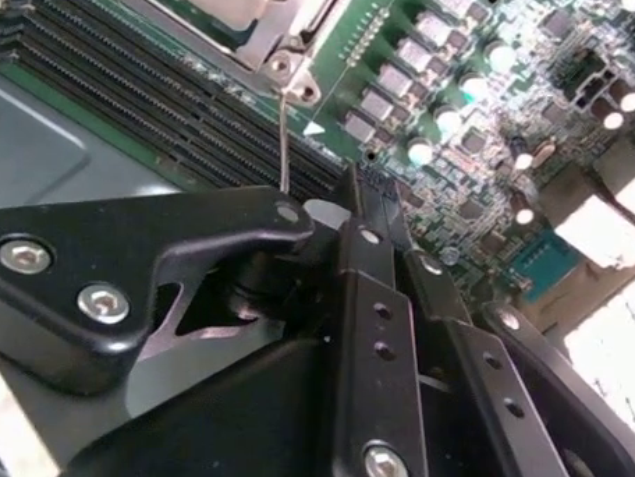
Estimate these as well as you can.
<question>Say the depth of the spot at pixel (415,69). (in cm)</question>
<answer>Roughly 18.0 cm.</answer>
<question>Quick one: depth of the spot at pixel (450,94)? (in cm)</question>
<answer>The depth is 18.8 cm.</answer>
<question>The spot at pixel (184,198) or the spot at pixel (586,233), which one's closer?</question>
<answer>Pretty sure it's the spot at pixel (184,198).</answer>
